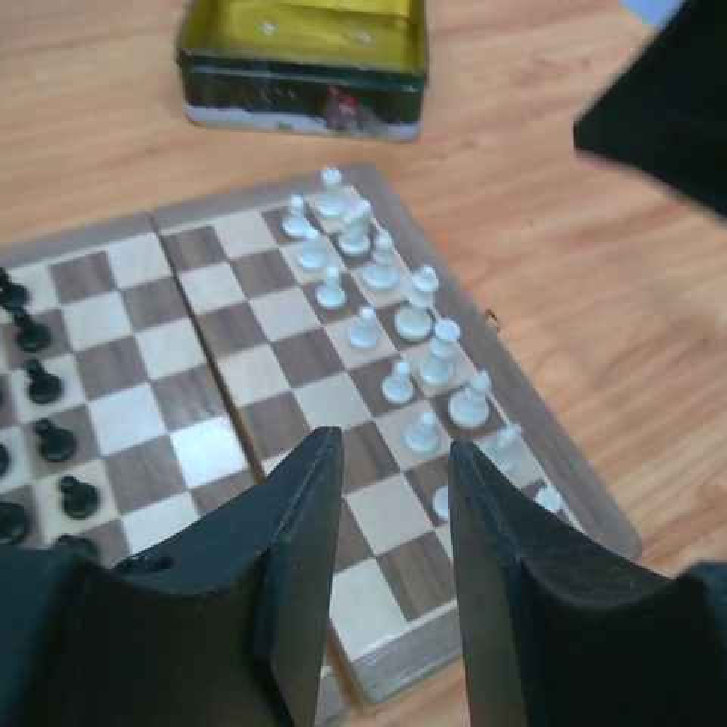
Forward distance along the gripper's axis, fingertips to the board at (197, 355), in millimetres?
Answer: 131 mm
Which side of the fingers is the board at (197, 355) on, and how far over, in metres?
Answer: left 0.102 m
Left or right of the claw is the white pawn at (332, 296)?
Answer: left
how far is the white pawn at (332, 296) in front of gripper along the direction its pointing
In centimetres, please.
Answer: 17.4 cm
